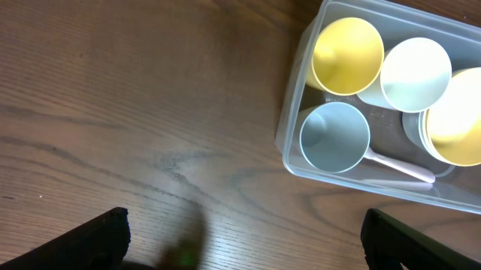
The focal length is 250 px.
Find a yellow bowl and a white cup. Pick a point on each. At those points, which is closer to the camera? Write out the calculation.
Yellow bowl: at (453, 123), depth ≈ 33.3 cm
White cup: at (408, 87), depth ≈ 27.0 cm
Compare the depths: 27.0 < 33.3
Closer to the camera: white cup
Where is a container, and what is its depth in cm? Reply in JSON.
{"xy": [401, 22], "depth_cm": 25.0}
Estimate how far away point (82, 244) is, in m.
0.072
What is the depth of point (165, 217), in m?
0.343
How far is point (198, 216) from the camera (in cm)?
34.7
